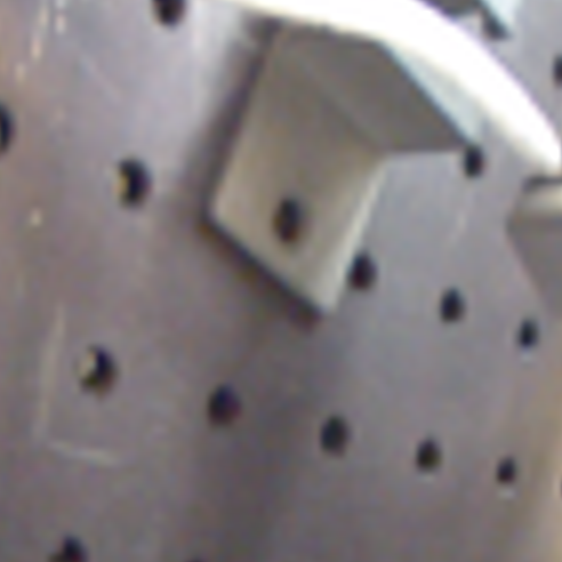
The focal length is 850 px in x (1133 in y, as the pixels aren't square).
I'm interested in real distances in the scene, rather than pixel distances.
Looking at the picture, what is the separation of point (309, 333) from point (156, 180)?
0.122ft

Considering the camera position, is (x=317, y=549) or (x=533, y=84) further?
(x=533, y=84)

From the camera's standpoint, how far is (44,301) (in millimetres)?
134

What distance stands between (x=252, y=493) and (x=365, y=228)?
0.146 ft

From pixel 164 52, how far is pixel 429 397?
77 millimetres

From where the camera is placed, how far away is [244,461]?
154mm

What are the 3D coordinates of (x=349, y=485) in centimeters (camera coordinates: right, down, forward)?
(1.3, 3.1, 16.5)

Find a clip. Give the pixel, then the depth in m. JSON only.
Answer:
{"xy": [349, 116], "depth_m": 0.156}

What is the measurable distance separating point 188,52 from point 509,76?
0.079m

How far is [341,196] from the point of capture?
0.157 m

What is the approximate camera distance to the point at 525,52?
0.611 ft

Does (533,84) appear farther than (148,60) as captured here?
Yes

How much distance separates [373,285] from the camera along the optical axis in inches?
6.57

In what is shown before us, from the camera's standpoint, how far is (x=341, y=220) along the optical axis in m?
0.157

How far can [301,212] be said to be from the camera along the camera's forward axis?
15.6 centimetres

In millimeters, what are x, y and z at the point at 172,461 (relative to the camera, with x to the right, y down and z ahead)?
(-19, 24, 146)

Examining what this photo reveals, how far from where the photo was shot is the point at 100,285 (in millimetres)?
138

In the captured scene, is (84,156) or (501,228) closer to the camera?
(84,156)
